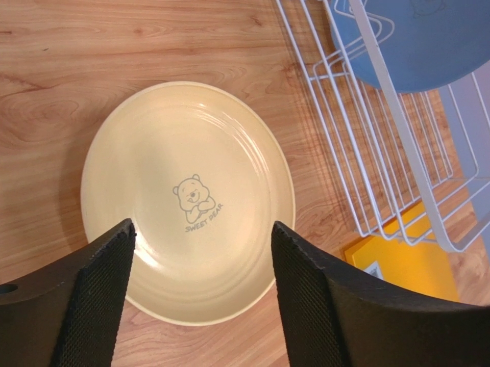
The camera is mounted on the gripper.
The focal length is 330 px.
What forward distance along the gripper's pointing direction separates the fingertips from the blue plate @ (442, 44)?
Approximately 274 mm
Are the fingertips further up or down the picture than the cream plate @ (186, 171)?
Down
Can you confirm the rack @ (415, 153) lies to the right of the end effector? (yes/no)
Yes
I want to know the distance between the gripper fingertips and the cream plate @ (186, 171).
Approximately 151 mm
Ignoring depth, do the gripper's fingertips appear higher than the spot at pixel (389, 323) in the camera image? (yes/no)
Yes
